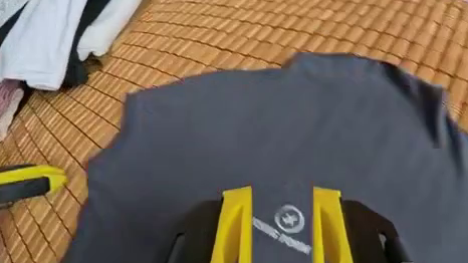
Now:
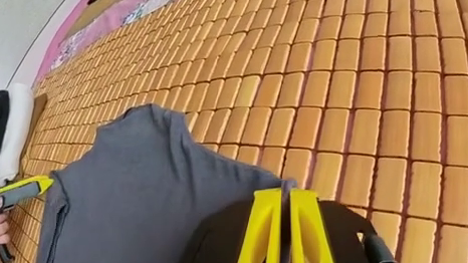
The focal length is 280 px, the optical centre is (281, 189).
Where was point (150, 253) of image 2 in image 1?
[398, 200]
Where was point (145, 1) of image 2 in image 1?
out of view
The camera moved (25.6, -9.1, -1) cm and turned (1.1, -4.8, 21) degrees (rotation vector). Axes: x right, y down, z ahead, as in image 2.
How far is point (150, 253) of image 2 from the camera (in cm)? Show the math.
Same point in image 1: (398, 200)
Lens distortion: too large to triangulate
Depth by eye: about 25.2 cm
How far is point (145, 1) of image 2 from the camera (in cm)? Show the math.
Same point in image 1: out of view, so can't triangulate
Depth by eye: about 55.4 cm
